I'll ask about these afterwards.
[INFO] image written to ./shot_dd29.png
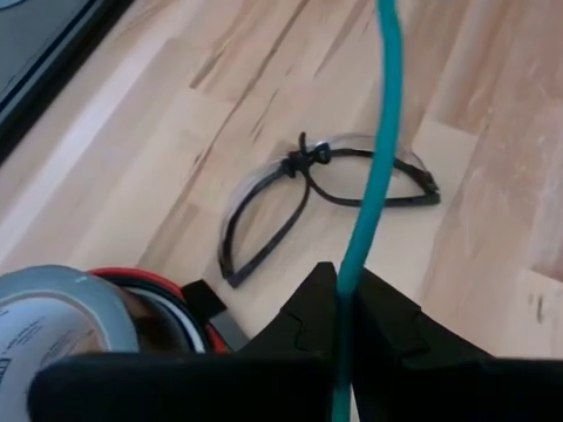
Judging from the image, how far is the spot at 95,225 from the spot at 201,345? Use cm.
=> ~11.6cm
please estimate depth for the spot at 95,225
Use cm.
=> ~26.3cm
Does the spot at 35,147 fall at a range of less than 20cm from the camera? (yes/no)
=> no
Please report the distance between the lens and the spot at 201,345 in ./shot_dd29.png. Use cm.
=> ~21.3cm
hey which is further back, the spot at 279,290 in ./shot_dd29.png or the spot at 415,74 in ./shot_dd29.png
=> the spot at 415,74 in ./shot_dd29.png
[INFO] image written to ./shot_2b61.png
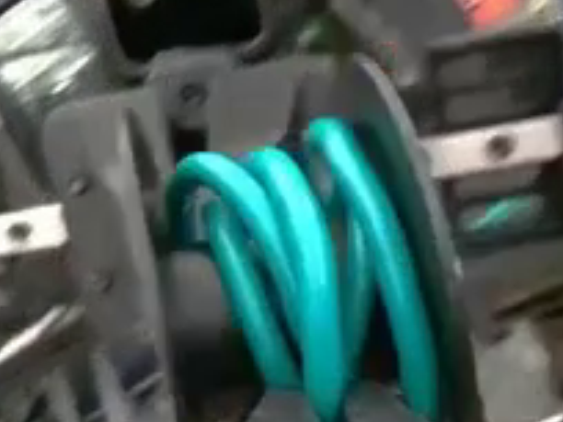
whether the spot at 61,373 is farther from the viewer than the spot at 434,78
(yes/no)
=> yes
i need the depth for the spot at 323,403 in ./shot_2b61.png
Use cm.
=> ~9.9cm
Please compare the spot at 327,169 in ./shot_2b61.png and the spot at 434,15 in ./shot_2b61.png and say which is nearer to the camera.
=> the spot at 327,169 in ./shot_2b61.png
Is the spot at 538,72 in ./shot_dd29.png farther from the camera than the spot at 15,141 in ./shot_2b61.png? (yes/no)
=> yes
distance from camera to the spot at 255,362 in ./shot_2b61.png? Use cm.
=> ~11.2cm
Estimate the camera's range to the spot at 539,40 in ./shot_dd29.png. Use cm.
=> ~28.2cm
